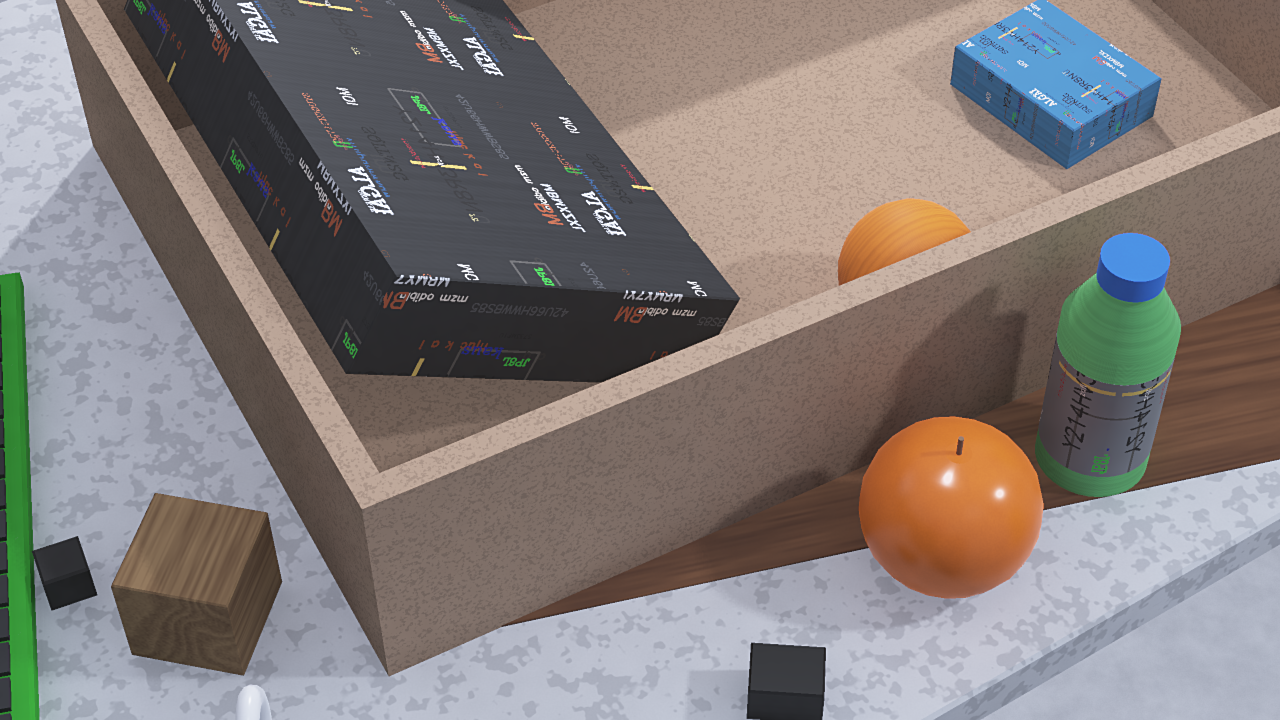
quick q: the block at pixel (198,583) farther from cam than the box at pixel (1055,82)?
No.
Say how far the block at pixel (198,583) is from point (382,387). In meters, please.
About 0.176 m.
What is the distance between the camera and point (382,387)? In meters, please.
About 1.097 m.
